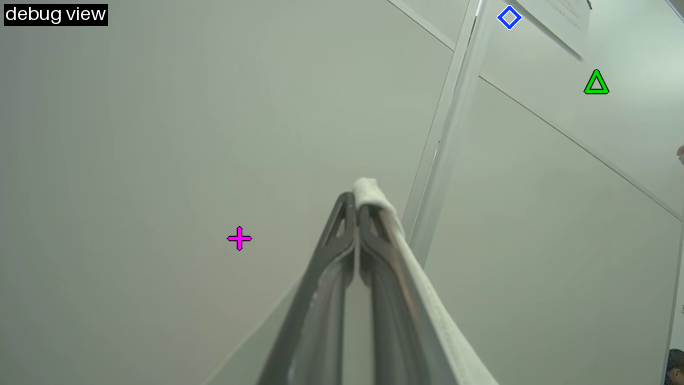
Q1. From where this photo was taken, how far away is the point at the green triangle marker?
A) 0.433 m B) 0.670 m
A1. B

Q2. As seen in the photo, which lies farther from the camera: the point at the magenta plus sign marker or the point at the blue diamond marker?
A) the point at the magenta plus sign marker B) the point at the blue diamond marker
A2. B

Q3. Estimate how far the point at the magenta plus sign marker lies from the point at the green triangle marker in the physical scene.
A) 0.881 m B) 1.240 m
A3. A

